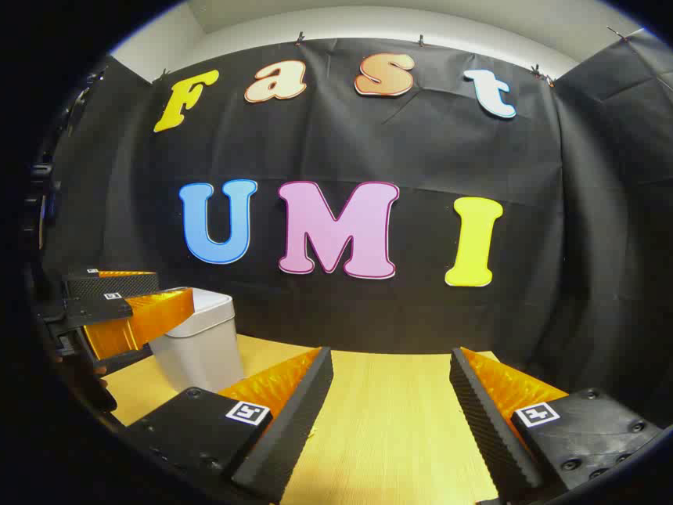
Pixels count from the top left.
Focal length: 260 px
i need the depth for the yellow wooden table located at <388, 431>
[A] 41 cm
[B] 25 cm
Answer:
A
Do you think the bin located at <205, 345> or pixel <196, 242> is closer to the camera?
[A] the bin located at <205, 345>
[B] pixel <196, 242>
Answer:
A
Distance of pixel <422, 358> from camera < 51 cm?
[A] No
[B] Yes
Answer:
A
